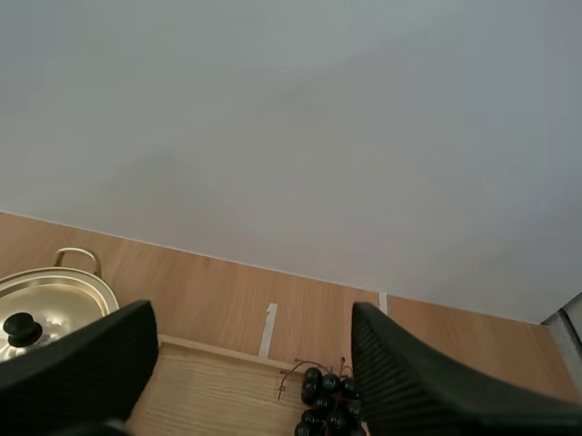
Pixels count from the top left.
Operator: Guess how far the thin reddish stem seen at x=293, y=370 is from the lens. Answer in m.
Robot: Its depth is about 0.415 meters.
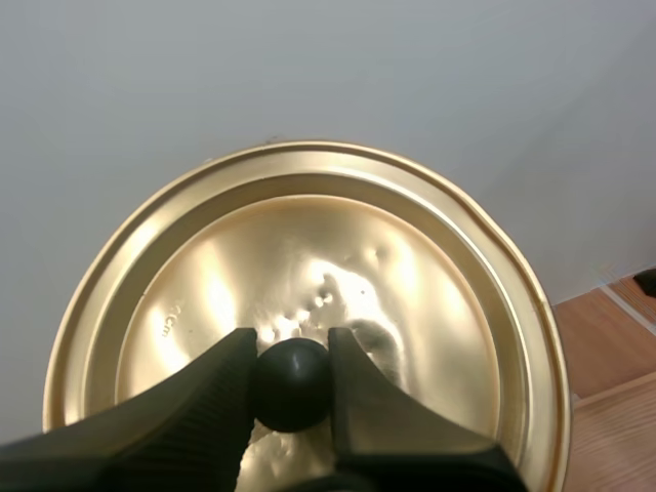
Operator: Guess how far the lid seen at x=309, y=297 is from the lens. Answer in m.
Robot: Its depth is about 0.144 meters.
